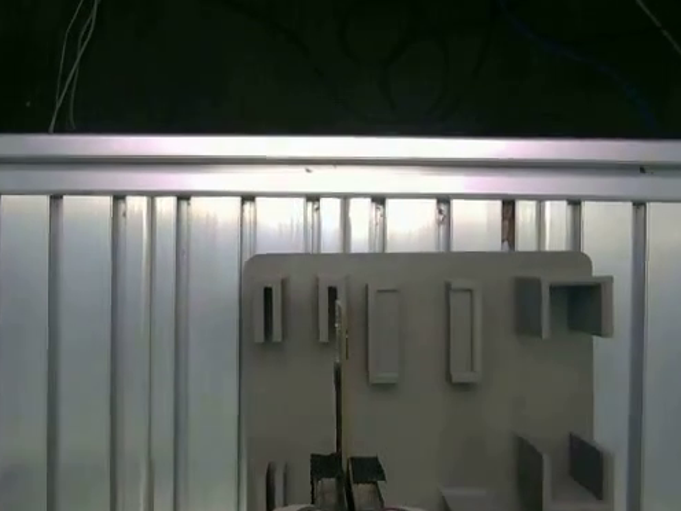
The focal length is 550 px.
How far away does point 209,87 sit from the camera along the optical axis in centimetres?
116.0

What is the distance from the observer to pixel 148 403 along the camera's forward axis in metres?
0.327

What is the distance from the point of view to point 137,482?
0.326 meters

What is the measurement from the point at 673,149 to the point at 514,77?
0.919 meters

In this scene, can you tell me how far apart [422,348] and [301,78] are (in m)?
0.956

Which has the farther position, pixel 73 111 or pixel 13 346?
pixel 73 111

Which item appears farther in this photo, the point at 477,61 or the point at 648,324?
the point at 477,61

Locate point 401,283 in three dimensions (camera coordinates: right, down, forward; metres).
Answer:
(0.036, 0.017, 0.327)

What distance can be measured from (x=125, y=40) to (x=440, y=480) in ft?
3.791

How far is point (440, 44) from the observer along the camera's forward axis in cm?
118.4

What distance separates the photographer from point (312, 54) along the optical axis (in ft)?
3.843

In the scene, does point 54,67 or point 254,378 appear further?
point 54,67

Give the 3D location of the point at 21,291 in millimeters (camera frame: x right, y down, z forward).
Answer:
(-199, 23, 326)

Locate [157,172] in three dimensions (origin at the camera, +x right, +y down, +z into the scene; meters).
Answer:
(-0.113, -0.051, 0.332)

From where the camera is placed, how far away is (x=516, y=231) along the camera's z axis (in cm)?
33.8

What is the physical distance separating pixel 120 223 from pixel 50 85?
1.018m

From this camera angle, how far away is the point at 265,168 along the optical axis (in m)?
0.335

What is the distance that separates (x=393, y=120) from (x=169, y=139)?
89.8cm

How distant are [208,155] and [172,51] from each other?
0.955 m

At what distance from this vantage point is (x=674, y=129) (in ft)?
3.946

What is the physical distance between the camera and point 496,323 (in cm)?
32.9
